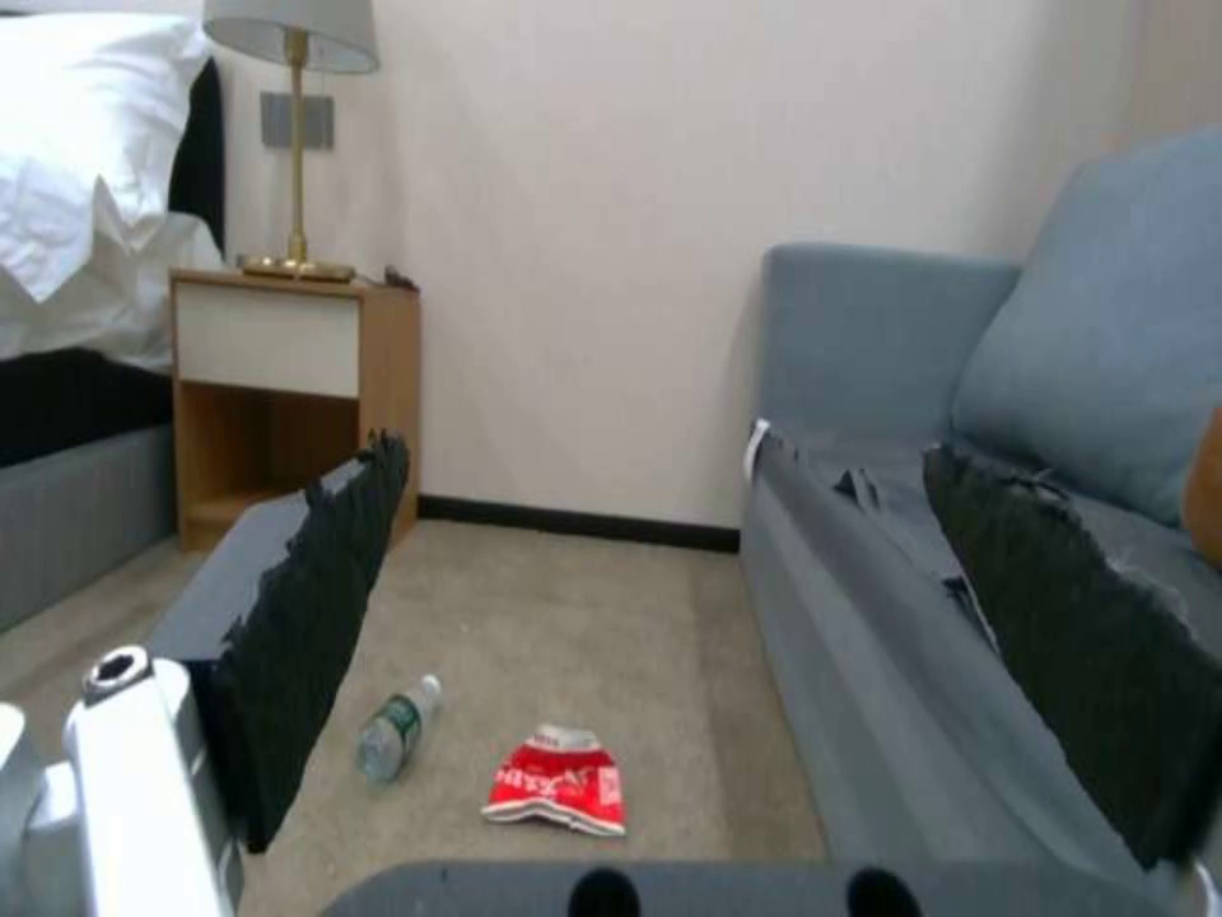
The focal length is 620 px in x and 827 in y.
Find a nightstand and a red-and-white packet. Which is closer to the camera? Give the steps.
Nightstand: at (290, 367), depth ~ 123.4 cm
Red-and-white packet: at (558, 778), depth ~ 77.6 cm
Depths: 77.6 < 123.4
Answer: red-and-white packet
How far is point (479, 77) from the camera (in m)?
1.476
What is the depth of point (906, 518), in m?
0.645
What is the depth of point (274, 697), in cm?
7.5
